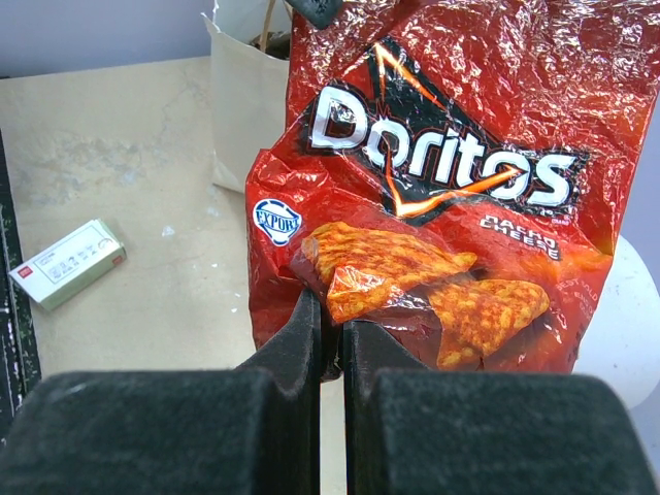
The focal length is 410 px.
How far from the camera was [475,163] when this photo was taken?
0.567 ft

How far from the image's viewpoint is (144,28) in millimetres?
675

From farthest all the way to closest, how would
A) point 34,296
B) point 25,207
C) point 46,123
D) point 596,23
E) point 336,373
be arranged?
point 46,123, point 25,207, point 34,296, point 596,23, point 336,373

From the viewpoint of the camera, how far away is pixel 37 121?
0.61m

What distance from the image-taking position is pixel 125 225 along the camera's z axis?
0.57m

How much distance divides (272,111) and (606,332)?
39.8 centimetres

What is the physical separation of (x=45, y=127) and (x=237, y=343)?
0.45 m

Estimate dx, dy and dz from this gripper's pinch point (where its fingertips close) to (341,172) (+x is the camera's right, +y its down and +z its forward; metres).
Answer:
(0.003, -0.051, 0.027)

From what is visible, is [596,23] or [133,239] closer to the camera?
[596,23]

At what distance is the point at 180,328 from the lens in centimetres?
52.3

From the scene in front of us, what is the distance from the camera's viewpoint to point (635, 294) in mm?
383

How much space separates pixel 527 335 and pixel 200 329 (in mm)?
465

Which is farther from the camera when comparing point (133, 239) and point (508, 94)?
point (133, 239)

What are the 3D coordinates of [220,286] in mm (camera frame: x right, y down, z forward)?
(-161, 46, 558)

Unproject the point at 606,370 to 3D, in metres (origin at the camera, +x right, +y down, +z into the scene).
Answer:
(0.246, 0.107, 0.365)

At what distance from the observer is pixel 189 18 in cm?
69.0

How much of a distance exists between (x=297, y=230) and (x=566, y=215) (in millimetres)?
115

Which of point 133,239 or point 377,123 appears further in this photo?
point 133,239

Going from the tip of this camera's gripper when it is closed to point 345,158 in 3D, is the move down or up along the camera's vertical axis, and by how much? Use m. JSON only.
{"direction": "up", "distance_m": 0.057}

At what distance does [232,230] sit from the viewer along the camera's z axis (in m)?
0.60

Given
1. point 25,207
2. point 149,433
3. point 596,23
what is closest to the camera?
point 149,433

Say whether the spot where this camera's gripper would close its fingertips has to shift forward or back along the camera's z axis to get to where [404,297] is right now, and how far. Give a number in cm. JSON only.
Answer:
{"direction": "back", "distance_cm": 3.2}

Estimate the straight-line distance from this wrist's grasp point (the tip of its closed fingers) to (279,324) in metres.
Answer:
0.02

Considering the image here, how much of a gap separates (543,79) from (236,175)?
478 millimetres

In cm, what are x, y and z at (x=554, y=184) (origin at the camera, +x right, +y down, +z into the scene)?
(9.3, -2.9, 17.2)

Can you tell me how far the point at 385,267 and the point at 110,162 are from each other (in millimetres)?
613

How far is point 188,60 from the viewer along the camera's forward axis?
72.7 centimetres
